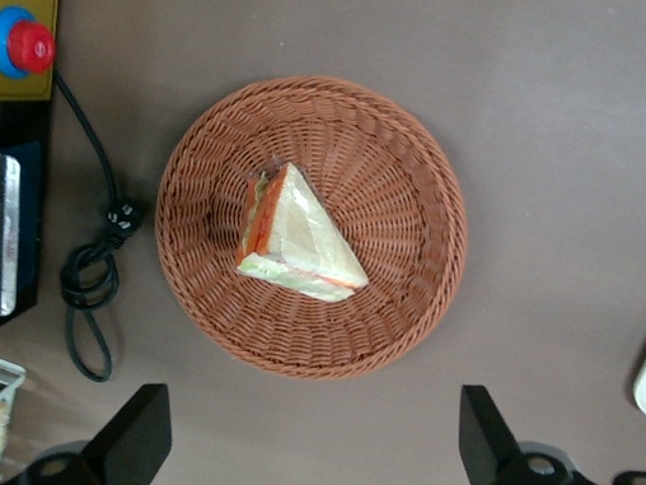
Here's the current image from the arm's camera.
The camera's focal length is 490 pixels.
Is the distance from the camera to the sandwich near <294, 238> greater than the distance to the surface at <51, 253>? Reply YES or NO.

NO.

Is the distance from the camera to the surface at <609, 483> greater than the distance to the surface at <327, 31>? Reply YES or NO.

YES.

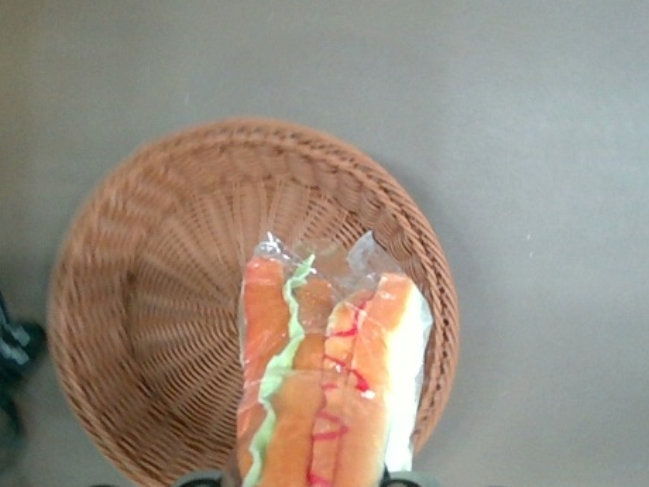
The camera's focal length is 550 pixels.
Is the distance from the camera to the basket near <157, 305> greater than the distance to the sandwich near <320, 418>? Reply YES or NO.

YES.

